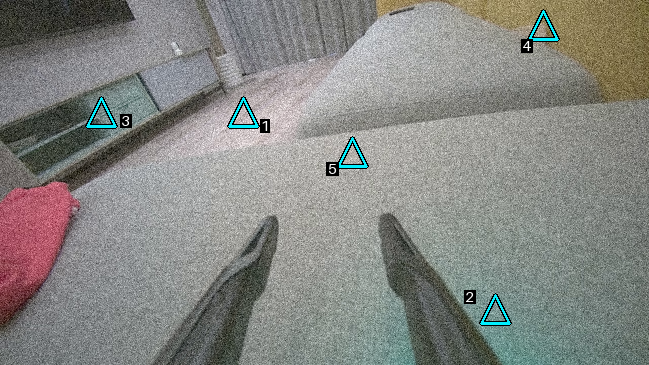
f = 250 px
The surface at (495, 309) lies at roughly 10.4 cm from the camera.
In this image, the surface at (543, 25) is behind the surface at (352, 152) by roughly 32.9 cm.
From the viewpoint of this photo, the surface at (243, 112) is 201.7 cm away.
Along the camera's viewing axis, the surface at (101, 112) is 169.8 cm out.
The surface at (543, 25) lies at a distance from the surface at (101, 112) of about 239.3 cm.
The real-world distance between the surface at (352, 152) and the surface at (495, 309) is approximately 18.0 cm.
